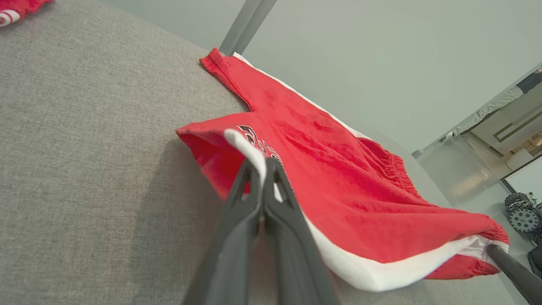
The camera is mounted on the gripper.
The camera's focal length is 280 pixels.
**Question:** Would you say the point at (143, 130) sits under 30 cm away from the camera? Answer yes or no.
**Answer:** Yes.

**Question:** I want the depth gap: how far behind the point at (119, 50) is the point at (232, 41), in cm? A rough figure will do. Just the number.
**Answer:** 41

**Question:** Could you estimate how far the point at (323, 180) is from the camera, in cm? A rough figure will do. Just the number.
**Answer:** 27

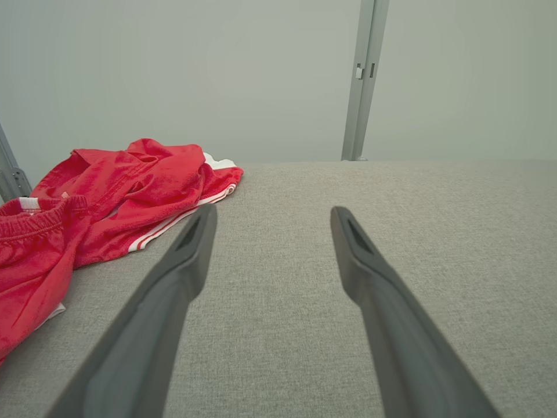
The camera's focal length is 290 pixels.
**Question:** Would you say the point at (172, 263) sits under 18 cm away from the camera? Answer yes or no.
**Answer:** Yes.

**Question:** I want the depth gap: how far behind the point at (553, 391) is the point at (454, 201), in cm? A rough figure will do. Just the number.
**Answer:** 18

**Question:** Could you estimate how far the point at (293, 346) is from the camera, in cm? A rough figure will do. Just the number.
**Answer:** 21

